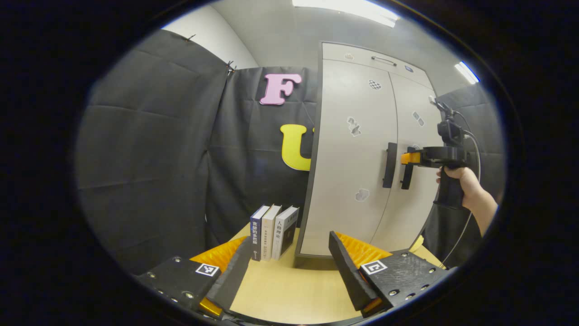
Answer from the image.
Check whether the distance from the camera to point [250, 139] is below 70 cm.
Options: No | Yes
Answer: No
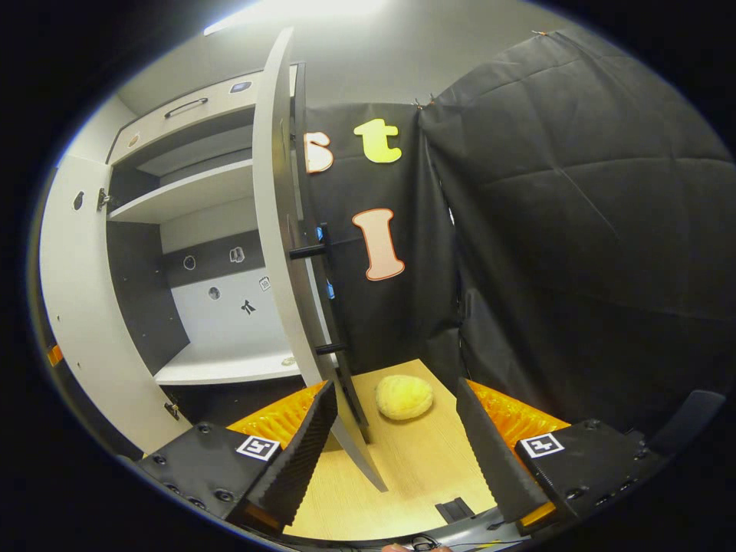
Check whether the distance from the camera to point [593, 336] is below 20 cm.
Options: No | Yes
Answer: No
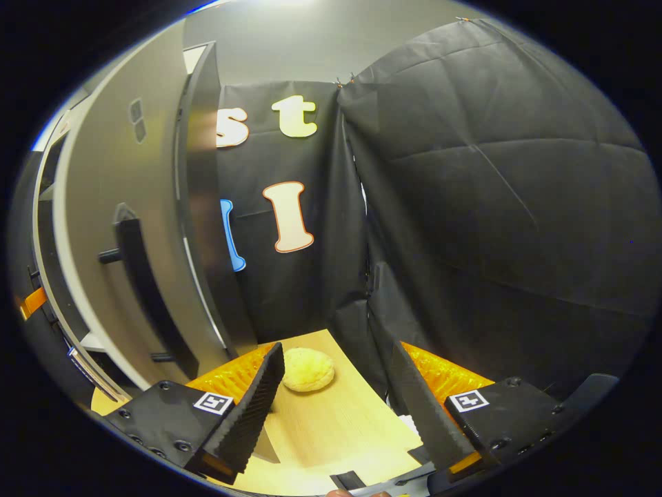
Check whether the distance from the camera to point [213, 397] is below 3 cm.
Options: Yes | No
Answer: No
